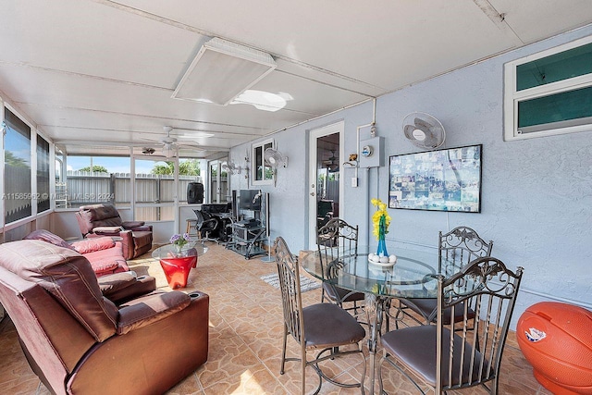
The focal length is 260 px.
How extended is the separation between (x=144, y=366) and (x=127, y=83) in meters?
2.76

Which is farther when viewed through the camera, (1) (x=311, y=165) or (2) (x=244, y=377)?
(1) (x=311, y=165)

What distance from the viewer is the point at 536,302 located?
2.16 meters

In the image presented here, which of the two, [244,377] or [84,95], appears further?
[84,95]

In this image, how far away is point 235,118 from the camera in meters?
4.37

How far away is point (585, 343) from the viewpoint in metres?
1.48

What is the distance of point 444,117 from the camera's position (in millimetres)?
2674

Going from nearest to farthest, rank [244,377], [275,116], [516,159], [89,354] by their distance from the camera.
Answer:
[89,354] < [244,377] < [516,159] < [275,116]

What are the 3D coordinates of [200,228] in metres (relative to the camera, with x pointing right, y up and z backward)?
(-2.20, -0.70, -6.00)

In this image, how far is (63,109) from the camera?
3750 millimetres

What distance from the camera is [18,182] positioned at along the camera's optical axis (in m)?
3.44

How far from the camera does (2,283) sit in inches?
46.9

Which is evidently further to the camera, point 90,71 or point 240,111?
point 240,111

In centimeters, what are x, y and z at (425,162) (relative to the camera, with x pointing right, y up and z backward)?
(139, 38, -280)

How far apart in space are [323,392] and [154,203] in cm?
631

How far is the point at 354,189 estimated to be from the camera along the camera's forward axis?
12.0 feet

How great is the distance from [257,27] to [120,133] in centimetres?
486

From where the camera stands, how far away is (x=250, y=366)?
1.95 m

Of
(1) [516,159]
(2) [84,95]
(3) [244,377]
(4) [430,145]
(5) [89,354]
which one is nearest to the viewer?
(5) [89,354]

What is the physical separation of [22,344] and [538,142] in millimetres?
4012

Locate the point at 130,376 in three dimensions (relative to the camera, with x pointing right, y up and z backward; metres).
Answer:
(-0.93, -1.01, -1.47)

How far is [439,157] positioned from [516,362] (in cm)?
181

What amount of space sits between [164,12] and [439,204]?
2844 mm
